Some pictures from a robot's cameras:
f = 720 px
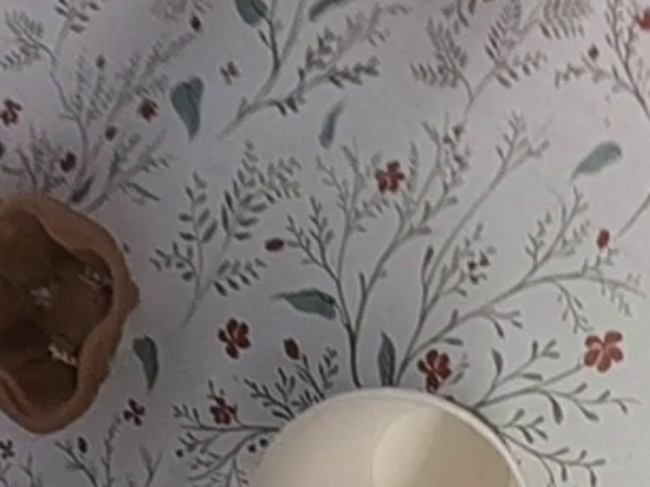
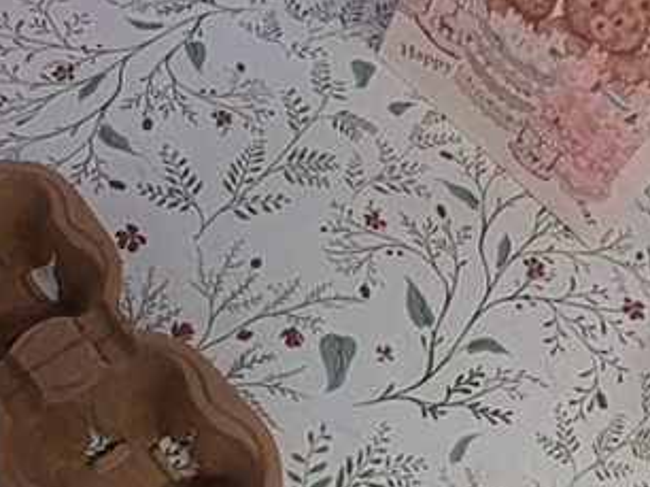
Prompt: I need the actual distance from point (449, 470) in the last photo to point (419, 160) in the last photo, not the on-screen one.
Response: Roughly 206 mm.

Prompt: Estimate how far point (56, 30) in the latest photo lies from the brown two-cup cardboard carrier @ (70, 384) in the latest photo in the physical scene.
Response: Roughly 272 mm.

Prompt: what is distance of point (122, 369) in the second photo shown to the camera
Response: Roughly 300 mm.

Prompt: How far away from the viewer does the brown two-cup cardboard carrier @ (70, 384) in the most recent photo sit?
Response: Roughly 278 mm.

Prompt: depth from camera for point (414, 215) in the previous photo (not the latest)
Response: Roughly 323 mm.

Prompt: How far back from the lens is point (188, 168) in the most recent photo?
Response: Roughly 413 mm.

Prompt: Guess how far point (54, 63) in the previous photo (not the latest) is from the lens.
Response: Roughly 399 mm.

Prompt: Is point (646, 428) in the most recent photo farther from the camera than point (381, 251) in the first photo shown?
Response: Yes.

